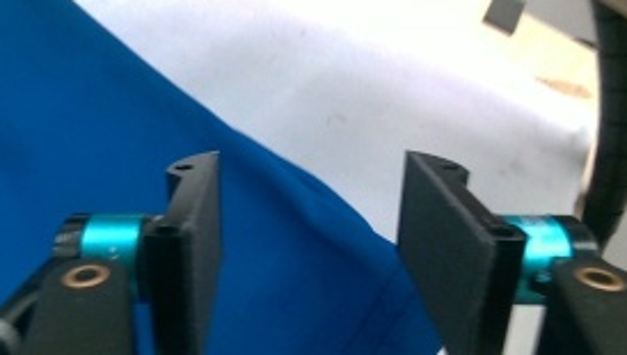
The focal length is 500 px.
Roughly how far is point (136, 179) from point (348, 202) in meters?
0.08

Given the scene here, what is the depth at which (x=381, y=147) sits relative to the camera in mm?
207

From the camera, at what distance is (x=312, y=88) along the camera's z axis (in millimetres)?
217

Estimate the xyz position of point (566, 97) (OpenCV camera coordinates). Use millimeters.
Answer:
(129, -41, 267)

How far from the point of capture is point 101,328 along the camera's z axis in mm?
60

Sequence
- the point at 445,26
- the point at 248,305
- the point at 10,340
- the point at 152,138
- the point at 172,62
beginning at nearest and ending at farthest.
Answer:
the point at 10,340 < the point at 248,305 < the point at 152,138 < the point at 172,62 < the point at 445,26

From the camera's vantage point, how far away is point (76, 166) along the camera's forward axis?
162 millimetres

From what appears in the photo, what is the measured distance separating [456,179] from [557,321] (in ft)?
0.12

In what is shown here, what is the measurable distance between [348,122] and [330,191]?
0.04m

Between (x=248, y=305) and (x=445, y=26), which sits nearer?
(x=248, y=305)

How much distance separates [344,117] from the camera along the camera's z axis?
21.1 cm

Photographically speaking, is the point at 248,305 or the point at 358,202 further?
the point at 358,202

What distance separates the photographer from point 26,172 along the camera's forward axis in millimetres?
156

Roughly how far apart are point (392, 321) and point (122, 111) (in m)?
0.12

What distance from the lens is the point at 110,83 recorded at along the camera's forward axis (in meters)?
0.18

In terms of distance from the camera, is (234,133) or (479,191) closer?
(234,133)

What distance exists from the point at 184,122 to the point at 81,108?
0.04 meters

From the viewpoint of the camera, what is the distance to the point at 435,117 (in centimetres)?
22.8

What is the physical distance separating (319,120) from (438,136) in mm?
54

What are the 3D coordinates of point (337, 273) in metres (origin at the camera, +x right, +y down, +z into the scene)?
(0.007, 0.031, 0.162)

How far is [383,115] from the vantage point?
0.22 m

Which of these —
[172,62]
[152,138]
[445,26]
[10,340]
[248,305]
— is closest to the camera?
[10,340]

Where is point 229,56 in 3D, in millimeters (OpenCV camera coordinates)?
(-37, -53, 216)
